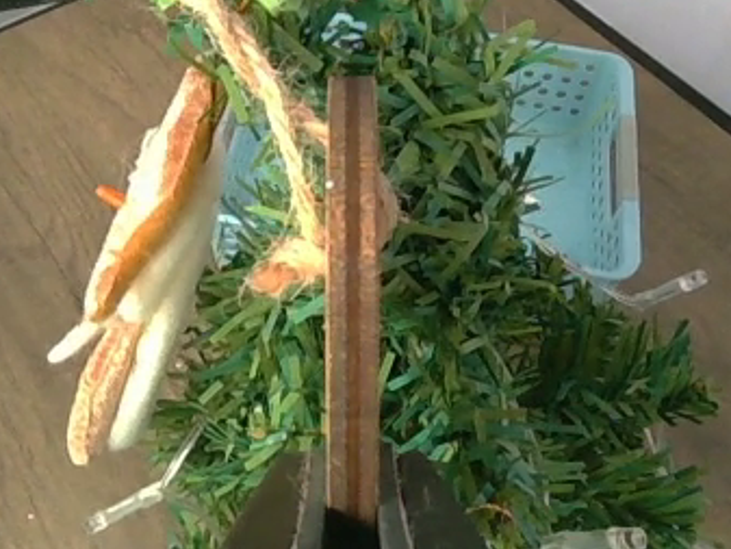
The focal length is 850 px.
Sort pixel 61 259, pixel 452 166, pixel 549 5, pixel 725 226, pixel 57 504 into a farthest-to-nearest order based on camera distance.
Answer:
pixel 549 5 → pixel 725 226 → pixel 61 259 → pixel 57 504 → pixel 452 166

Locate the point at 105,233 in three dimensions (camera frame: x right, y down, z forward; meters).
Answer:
(-0.198, -0.032, 0.636)

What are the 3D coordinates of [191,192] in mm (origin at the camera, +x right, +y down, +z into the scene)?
(-31, -15, 148)

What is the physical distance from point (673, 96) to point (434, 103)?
0.664 metres

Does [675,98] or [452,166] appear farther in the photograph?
[675,98]

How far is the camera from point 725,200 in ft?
2.234

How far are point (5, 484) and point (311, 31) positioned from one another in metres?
0.496

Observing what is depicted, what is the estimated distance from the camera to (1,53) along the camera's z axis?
73.0cm

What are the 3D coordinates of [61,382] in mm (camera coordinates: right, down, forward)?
(-205, 73, 573)

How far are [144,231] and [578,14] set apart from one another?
74.3 cm

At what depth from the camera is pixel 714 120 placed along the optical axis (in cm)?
74.0

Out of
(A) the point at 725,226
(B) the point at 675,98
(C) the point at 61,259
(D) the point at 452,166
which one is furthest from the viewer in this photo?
(B) the point at 675,98

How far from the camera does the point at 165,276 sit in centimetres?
15.6

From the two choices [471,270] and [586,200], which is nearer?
[471,270]

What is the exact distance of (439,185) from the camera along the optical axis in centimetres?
14.3

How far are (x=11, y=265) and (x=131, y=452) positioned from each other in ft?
0.580

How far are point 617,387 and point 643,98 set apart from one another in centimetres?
60.7

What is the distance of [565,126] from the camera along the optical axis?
70.1 centimetres

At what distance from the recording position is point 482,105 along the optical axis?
0.147 meters

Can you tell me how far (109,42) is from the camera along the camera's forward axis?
74.2cm

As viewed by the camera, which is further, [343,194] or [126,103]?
[126,103]

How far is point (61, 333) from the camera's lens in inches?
23.30

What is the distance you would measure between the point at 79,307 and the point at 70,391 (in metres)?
0.065
